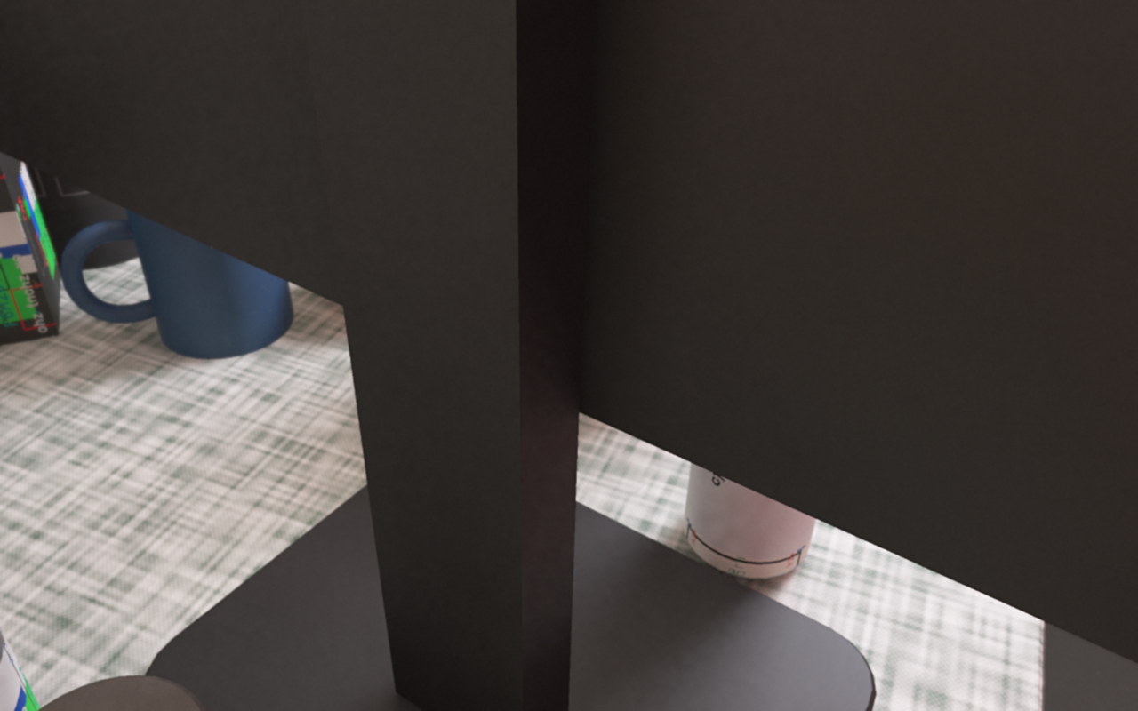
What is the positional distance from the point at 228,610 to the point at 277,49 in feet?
0.697

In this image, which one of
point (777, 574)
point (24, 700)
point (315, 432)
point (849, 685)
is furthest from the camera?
point (315, 432)

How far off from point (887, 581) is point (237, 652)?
0.252 metres

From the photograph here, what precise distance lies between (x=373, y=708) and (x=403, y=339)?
0.519ft

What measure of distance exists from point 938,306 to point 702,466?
0.245 feet

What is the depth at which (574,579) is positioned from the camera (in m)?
0.375

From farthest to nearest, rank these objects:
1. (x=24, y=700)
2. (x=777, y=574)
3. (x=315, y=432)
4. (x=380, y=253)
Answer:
(x=315, y=432) > (x=777, y=574) > (x=24, y=700) > (x=380, y=253)

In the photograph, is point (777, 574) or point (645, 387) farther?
point (777, 574)

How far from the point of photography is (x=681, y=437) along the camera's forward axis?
9.13 inches

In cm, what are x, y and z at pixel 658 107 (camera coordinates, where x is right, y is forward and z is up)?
(1.8, 19.2, 4.9)

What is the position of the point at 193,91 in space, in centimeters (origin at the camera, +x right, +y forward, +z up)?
(-10.8, 27.9, 7.6)

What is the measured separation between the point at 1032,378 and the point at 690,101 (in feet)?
0.266

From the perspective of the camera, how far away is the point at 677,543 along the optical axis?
0.405 m

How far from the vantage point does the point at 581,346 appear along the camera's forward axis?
9.21 inches

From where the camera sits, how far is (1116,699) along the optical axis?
1.379 meters

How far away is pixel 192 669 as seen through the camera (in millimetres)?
338

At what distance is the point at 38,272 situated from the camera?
49.8 centimetres

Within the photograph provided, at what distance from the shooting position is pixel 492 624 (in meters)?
0.272

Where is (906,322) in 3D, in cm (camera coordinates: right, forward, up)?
(6.4, 18.3, 0.6)

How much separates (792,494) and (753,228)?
65mm

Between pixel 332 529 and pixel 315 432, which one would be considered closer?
pixel 332 529

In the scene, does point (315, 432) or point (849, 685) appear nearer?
point (849, 685)

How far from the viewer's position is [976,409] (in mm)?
183
